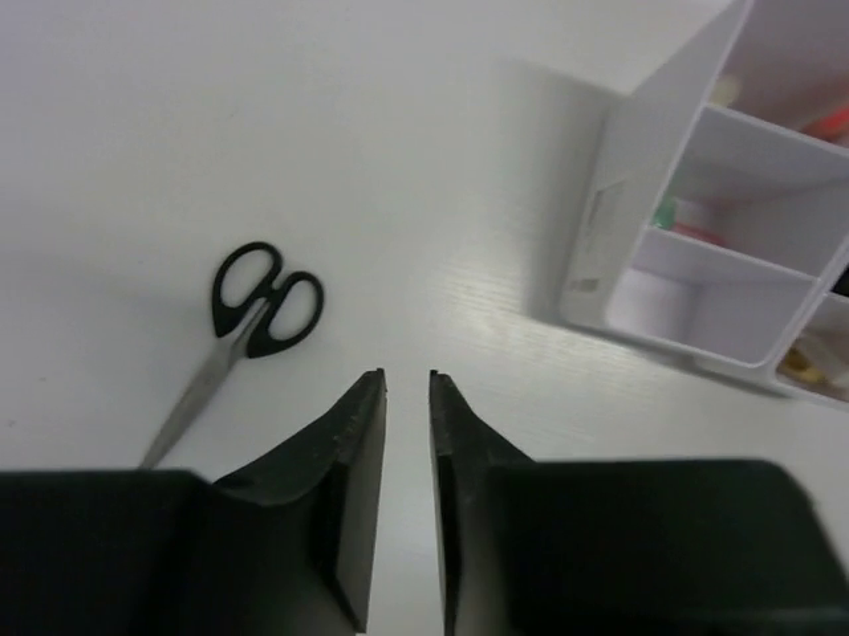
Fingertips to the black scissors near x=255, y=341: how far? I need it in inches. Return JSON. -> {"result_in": 7.1}
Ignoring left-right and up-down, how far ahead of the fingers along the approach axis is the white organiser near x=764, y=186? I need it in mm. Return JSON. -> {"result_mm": 149}
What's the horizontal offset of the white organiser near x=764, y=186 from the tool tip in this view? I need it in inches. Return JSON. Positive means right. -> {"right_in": 7.4}
